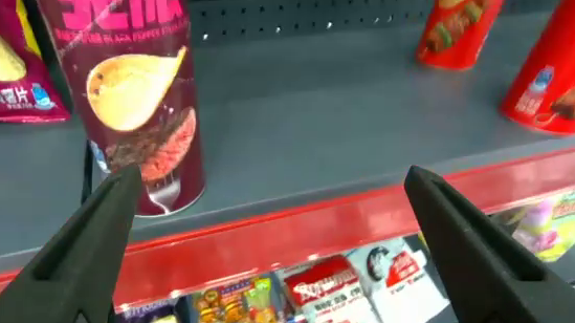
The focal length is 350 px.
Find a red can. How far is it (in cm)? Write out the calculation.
Location: (463, 16)
Edge pixels: (428, 17), (485, 38)
Span in the image = sqrt((485 - 428)^2 + (38 - 17)^2) = 61 px
Physical span ≈ 6.3 cm
Depth = focal length * physical span / span in the image = 350 * 6.3 / 61 = 36.1 cm
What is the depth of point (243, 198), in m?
0.226
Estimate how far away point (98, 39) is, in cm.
14.3
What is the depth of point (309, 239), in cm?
23.4
